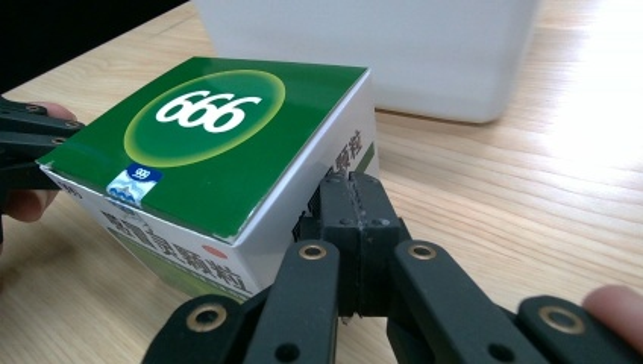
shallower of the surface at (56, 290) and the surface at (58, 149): surface at (58, 149)
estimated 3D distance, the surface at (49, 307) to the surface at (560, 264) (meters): 0.22
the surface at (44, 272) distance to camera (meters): 0.17
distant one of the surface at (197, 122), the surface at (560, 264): surface at (560, 264)
